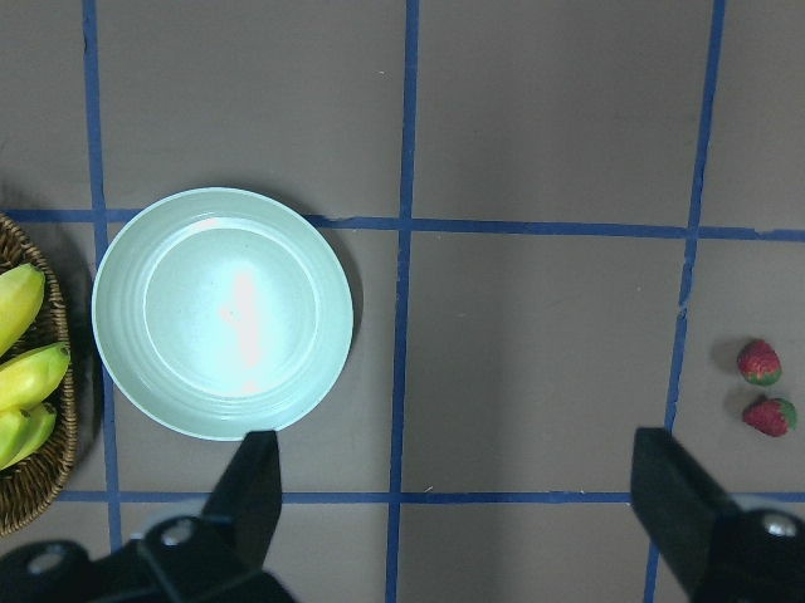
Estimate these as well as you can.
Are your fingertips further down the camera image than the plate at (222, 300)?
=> yes
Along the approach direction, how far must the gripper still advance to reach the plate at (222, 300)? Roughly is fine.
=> 302mm
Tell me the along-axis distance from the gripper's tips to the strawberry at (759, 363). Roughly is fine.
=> 320mm
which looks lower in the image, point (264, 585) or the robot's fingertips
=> point (264, 585)
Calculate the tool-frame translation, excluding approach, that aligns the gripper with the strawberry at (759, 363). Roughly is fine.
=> right 266mm / down 80mm
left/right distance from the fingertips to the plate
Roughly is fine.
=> left 169mm
